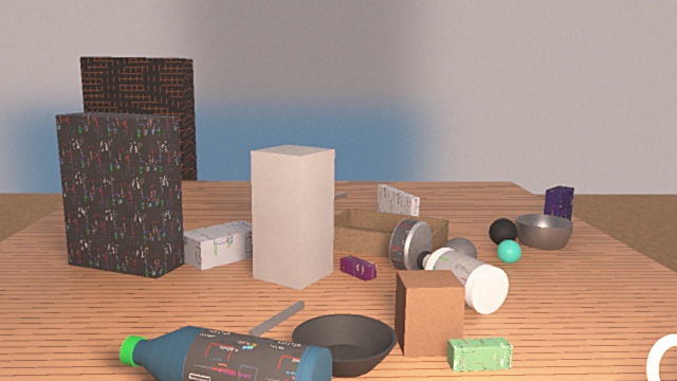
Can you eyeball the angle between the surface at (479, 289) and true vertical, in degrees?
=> Approx. 1°
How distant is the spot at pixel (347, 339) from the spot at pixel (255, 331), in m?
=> Approx. 0.112m
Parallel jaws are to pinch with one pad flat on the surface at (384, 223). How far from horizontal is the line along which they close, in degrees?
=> Approx. 1°
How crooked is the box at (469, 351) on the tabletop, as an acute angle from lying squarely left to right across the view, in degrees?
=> Approx. 7°
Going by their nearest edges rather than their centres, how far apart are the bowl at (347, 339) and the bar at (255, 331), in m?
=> Approx. 0.064m
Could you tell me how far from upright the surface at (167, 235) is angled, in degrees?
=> Approx. 0°
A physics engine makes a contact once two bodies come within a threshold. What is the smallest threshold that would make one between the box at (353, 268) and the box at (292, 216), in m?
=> Approx. 0.014m
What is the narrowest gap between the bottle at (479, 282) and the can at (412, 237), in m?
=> Approx. 0.014m
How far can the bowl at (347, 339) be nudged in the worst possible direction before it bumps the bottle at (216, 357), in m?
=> Approx. 0.017m
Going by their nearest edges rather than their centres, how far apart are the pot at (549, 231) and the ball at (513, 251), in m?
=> Approx. 0.082m
